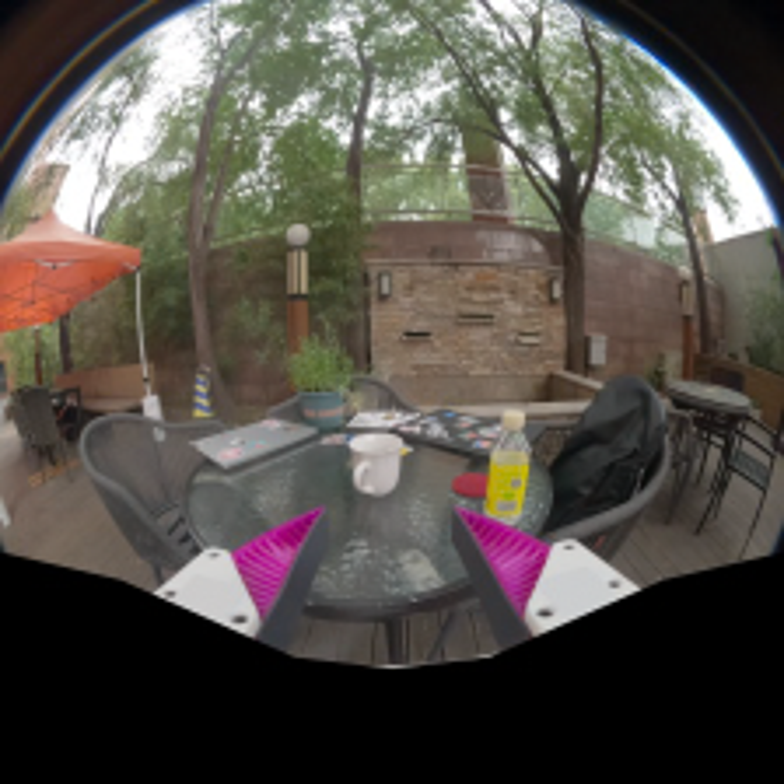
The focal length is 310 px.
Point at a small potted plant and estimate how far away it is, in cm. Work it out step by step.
Position in the image: (320, 372)
Edge pixels: (292, 383), (348, 383)
Span in pixels = 348 − 292 = 56 px
True span ≈ 17.2 cm
Depth = focal length × true span / span in pixels = 310 × 17.2 / 56 = 95.2 cm
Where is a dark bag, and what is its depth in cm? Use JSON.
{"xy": [607, 460], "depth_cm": 54.9}
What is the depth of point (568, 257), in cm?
328.6
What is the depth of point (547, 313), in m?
3.526
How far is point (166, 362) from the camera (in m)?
3.122
